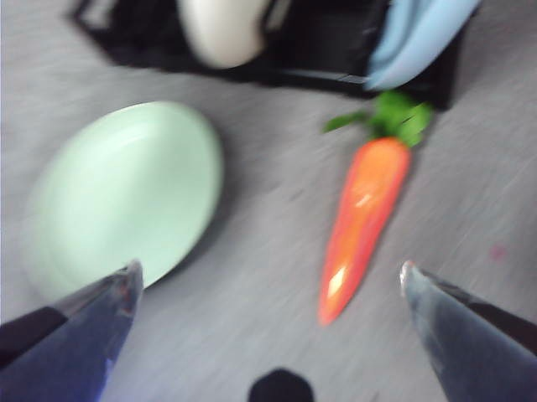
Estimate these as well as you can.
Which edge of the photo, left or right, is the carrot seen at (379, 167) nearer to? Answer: Right
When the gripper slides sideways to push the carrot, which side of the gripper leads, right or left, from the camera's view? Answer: Right
